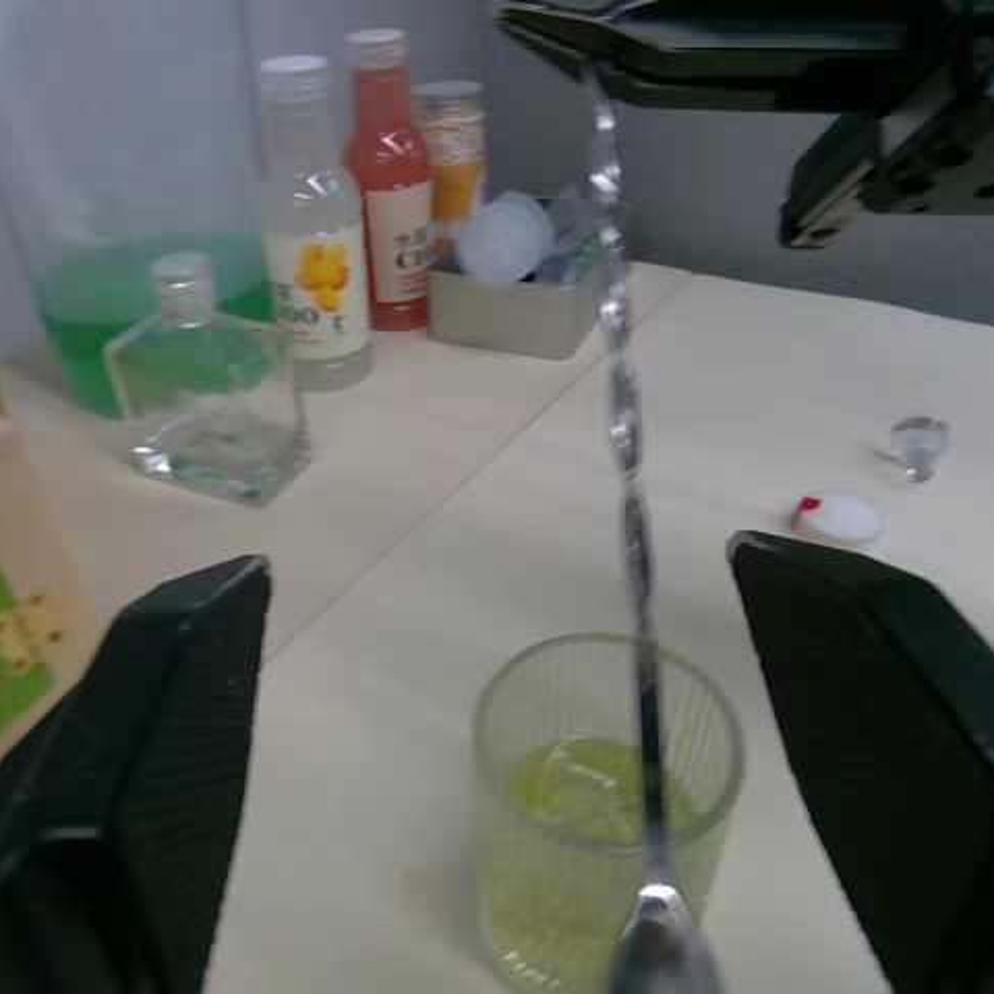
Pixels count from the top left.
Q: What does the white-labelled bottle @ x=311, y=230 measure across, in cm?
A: My estimate is 5.9 centimetres.
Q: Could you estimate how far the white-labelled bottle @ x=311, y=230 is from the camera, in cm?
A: 48.8 centimetres or so.
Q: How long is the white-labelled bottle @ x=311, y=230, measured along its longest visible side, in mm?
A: My estimate is 196 millimetres.
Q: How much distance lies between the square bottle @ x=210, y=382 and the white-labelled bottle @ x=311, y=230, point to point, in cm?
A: It comes to 13.4 centimetres.
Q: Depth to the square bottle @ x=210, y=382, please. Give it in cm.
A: Roughly 41.0 centimetres.
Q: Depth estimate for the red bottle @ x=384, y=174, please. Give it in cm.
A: Close to 55.1 centimetres.
